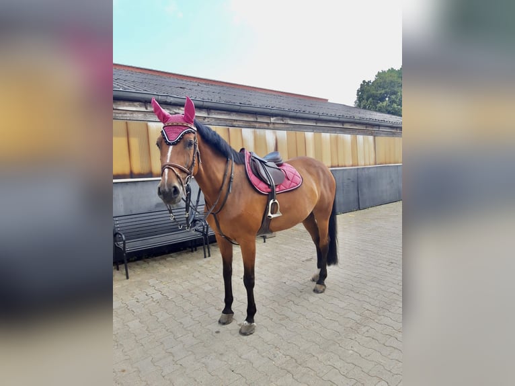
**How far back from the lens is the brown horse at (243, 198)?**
approximately 127.3 inches

